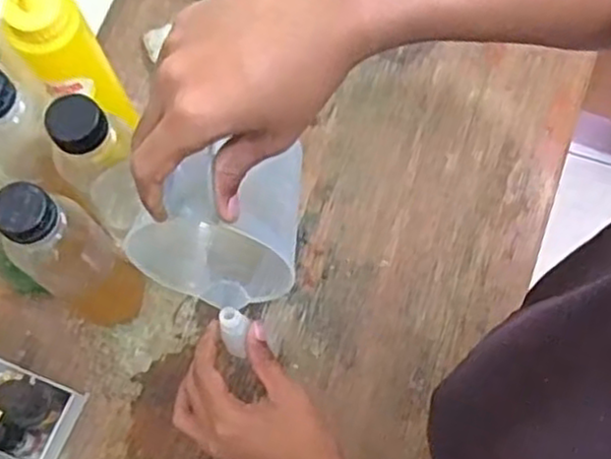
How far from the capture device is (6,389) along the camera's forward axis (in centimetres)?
56.4

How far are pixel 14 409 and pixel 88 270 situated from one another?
0.130 metres

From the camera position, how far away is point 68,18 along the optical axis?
1.896ft

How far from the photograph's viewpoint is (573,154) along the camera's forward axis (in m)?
1.470

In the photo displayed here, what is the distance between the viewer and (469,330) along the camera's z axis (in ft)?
2.061

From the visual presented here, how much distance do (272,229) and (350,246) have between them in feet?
0.873

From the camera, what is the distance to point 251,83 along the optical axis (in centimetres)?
32.7

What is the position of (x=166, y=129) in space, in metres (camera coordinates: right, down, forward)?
(-0.063, -0.044, 0.337)

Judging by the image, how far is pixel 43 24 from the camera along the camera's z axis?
562 millimetres

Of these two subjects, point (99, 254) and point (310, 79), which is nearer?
point (310, 79)

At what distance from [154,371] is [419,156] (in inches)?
12.86

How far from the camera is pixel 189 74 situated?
33.1 cm

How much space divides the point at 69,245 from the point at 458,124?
1.284ft

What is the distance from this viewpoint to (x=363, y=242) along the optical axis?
671 mm

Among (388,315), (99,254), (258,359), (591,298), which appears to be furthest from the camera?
(388,315)

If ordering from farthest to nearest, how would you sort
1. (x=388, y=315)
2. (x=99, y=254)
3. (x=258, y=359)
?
(x=388, y=315)
(x=99, y=254)
(x=258, y=359)

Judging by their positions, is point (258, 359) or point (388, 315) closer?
point (258, 359)

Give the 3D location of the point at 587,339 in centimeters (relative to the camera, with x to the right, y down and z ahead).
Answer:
(12.8, 5.0, 30.7)

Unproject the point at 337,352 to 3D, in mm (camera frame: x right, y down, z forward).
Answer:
(30, 113, 632)

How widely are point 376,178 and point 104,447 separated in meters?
0.354

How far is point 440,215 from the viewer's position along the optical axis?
2.219 feet

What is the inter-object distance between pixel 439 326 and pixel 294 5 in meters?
0.381

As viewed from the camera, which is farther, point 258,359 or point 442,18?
point 258,359
